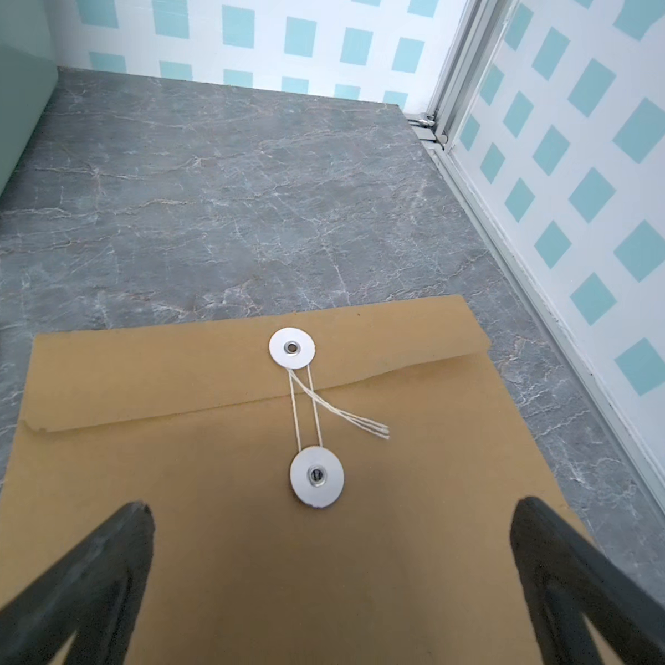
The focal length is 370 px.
**Question:** Gripper aimed at the small disc at pixel column 318, row 479, within 22 mm? (Y/N)
**Answer:** N

**Question:** Guess how far the small disc at pixel column 318, row 479 is from the lens. I need it in millimetres.
**Answer:** roughly 168 mm

